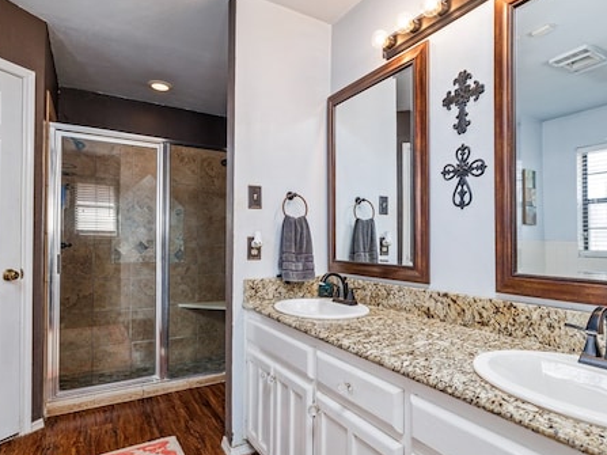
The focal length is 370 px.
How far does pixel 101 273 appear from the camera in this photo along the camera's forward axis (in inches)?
118

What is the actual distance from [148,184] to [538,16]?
2781 millimetres

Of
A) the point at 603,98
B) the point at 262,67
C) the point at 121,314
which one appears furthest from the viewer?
the point at 121,314

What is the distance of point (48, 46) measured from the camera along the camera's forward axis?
241 cm

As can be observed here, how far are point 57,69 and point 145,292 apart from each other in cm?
183

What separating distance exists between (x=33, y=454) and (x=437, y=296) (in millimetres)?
2149

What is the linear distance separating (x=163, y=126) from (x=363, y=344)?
10.4 ft

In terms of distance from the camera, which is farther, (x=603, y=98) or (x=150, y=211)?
(x=150, y=211)

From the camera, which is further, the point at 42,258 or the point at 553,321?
the point at 42,258

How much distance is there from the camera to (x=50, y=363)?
2.53 m

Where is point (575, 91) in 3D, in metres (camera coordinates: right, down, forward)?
(0.83, -0.41, 1.15)

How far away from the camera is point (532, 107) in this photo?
125cm

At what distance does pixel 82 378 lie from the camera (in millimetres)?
2763

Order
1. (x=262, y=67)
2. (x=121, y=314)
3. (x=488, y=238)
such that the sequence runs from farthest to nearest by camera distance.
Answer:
(x=121, y=314) > (x=262, y=67) > (x=488, y=238)

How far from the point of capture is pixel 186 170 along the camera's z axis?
10.6 feet

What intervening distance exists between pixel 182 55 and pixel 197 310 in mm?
2022

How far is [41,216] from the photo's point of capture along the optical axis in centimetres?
220

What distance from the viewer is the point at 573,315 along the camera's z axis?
1081mm

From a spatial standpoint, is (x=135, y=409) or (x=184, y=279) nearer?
(x=135, y=409)

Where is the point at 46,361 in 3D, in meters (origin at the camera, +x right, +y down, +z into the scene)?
(-1.72, 0.91, 2.49)

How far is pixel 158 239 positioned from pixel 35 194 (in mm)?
1017

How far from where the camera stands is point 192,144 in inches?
127

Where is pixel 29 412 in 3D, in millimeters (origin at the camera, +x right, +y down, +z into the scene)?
(-1548, 1046, 2082)
